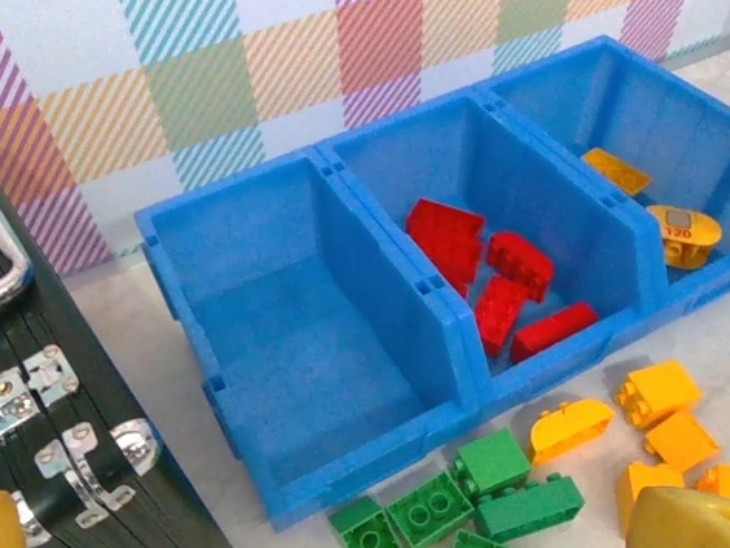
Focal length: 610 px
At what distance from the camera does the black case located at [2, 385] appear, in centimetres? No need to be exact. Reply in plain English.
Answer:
The range from the camera to the black case located at [2, 385] is 22 centimeters.
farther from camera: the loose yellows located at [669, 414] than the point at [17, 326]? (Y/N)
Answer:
Y
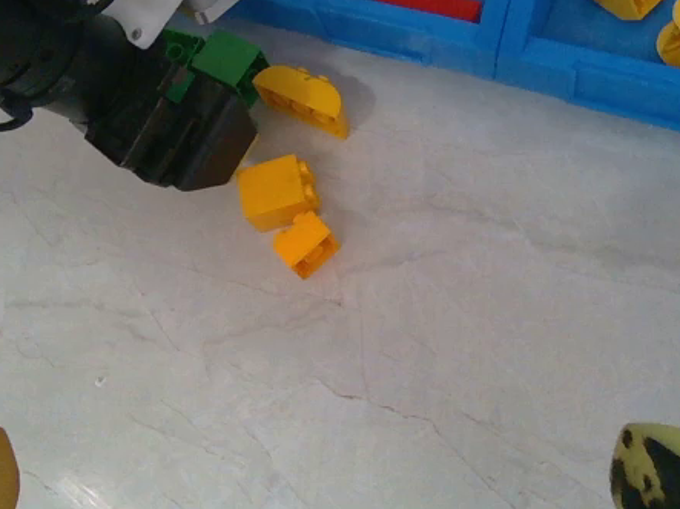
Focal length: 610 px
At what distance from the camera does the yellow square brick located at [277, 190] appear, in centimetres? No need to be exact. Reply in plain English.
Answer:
The range from the camera to the yellow square brick located at [277, 190] is 36 centimeters.
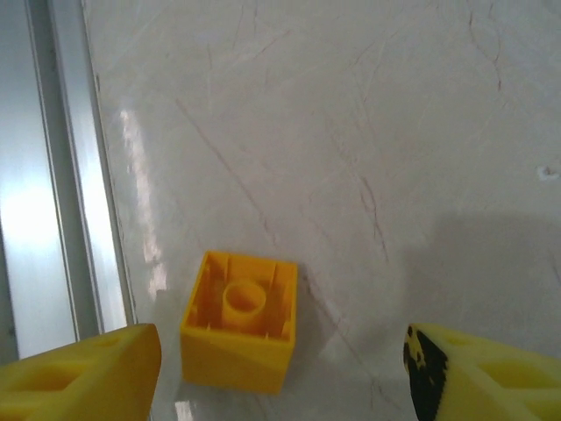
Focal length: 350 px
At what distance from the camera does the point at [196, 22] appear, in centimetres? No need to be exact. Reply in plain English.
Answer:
The range from the camera to the point at [196, 22] is 13 centimeters.
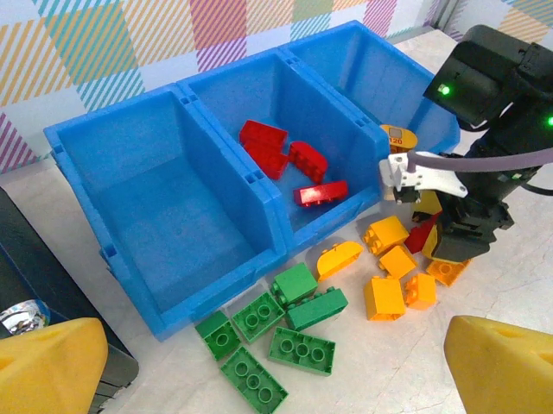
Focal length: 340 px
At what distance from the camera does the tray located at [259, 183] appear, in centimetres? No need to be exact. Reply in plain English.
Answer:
The range from the camera to the tray located at [259, 183] is 34 centimeters.
